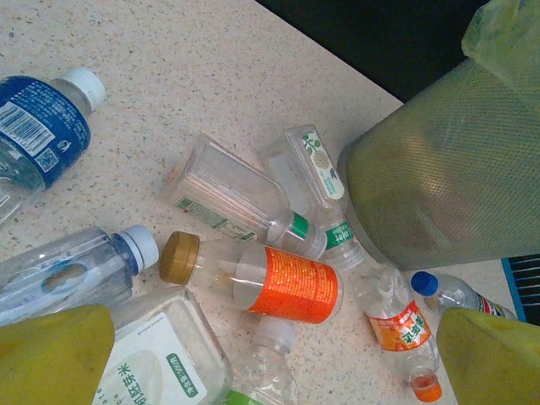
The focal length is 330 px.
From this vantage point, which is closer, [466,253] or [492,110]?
[492,110]

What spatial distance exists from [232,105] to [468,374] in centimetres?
35.6

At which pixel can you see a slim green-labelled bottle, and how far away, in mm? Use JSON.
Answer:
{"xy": [321, 185], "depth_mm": 343}

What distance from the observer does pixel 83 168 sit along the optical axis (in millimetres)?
263

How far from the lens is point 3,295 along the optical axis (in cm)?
17.4

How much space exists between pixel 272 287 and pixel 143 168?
0.504 ft

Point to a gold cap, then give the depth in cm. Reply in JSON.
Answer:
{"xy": [179, 258], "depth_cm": 24.3}

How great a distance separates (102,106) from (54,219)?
0.110m

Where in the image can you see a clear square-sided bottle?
(227,194)

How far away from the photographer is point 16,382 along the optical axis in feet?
0.199

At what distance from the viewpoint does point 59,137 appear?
0.206 metres

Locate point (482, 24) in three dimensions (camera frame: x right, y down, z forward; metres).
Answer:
(0.201, -0.168, 0.309)

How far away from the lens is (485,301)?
472mm

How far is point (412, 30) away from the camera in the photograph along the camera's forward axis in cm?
54.4

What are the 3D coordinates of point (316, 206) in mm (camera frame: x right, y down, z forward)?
(48, 4, 343)

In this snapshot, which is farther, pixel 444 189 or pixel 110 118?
pixel 444 189

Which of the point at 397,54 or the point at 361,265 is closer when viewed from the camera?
the point at 361,265

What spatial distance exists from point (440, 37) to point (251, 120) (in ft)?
1.303

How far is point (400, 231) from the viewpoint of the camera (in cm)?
39.3

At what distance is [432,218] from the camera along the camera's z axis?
0.358 m
